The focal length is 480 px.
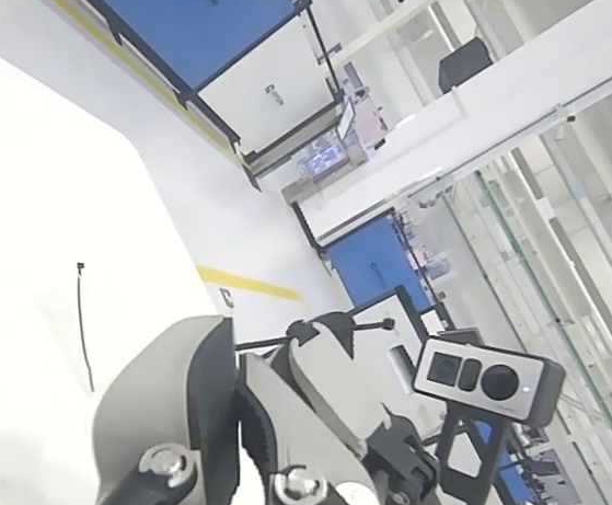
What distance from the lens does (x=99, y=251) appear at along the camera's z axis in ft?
1.50

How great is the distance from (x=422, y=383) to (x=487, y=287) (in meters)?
4.50

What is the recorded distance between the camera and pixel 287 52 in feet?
9.02

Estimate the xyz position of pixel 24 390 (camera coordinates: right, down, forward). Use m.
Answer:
(-0.189, 0.093, 0.288)

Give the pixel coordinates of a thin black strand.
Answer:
(81,322)

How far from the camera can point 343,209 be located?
322.3 centimetres

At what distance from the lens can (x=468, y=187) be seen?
457.3 cm

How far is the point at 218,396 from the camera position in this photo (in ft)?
0.35

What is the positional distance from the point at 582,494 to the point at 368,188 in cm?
326.2

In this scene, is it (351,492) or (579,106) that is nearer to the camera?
(351,492)

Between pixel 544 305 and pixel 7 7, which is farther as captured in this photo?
pixel 544 305

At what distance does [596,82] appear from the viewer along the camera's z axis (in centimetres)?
290.3

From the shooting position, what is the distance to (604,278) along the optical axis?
14.528 feet

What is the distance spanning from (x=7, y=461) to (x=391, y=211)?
128.94 inches

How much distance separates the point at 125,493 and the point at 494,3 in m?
4.80

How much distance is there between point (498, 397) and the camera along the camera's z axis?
26.1 centimetres

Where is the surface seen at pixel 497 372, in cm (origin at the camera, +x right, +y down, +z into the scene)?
(9.6, 6.6, 26.5)

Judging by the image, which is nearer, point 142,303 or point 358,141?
point 142,303
